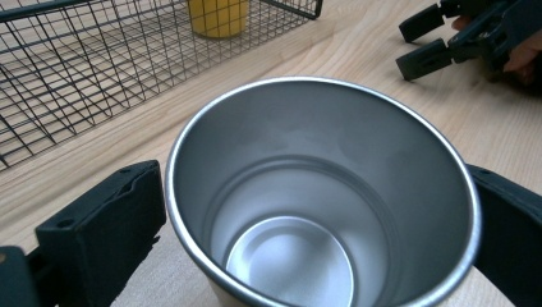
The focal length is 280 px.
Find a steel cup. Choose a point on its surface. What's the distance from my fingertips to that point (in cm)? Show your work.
Where the fingertips would meet: at (294, 172), depth ≈ 11.4 cm
Steel cup: at (320, 197), depth ≈ 12.6 cm
Forward = object depth - fingertip depth = 12.6 - 11.4 = 1.2 cm
Right of the fingertips ≈ 1.3 cm
Down from the fingertips ≈ 1.2 cm
Straight-line distance = sqrt(forward^2 + right^2 + down^2) = sqrt(1.2^2 + 1.3^2 + 1.2^2) = 2.1 cm
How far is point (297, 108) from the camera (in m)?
0.105
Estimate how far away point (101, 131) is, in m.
0.193
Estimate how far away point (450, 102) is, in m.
0.241
